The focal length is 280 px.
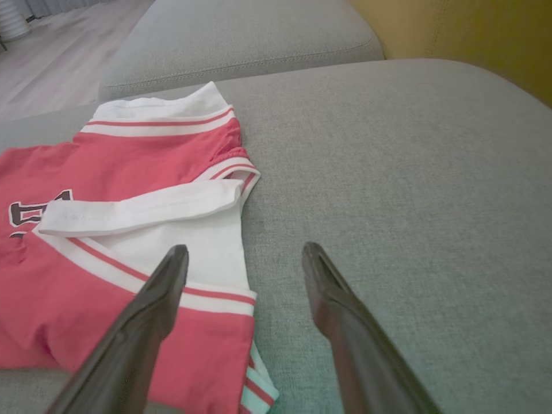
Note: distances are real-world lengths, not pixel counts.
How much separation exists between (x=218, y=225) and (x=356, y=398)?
0.14m

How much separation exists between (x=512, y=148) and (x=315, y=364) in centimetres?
23.2

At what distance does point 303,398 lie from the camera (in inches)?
5.11

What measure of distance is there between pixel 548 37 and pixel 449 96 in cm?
31.2

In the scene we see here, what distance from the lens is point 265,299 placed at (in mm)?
158

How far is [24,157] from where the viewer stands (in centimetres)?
23.8

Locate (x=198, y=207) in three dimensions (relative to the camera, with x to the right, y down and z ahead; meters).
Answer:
(-0.051, 0.000, 0.182)

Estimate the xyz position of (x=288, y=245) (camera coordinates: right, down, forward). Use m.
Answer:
(0.007, 0.025, 0.180)

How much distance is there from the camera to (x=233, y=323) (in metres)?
0.14

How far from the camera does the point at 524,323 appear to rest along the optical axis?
15.1 centimetres

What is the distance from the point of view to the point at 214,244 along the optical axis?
173 mm

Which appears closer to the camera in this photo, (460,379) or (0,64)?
(460,379)

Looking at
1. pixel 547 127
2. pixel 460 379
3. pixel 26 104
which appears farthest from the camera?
pixel 26 104

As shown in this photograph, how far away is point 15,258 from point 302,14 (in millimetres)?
612

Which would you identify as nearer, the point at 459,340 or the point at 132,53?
the point at 459,340

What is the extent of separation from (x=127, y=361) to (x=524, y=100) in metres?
0.39

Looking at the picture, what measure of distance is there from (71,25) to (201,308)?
10.884 ft

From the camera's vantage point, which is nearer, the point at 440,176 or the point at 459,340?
the point at 459,340

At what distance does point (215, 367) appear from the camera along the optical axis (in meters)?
0.12

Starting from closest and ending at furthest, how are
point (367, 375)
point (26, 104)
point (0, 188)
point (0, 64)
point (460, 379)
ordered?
1. point (367, 375)
2. point (460, 379)
3. point (0, 188)
4. point (26, 104)
5. point (0, 64)

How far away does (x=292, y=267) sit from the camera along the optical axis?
170mm

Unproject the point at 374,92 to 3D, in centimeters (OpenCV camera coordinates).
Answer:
(9.8, -11.5, 30.9)

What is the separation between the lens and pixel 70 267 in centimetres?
15.4
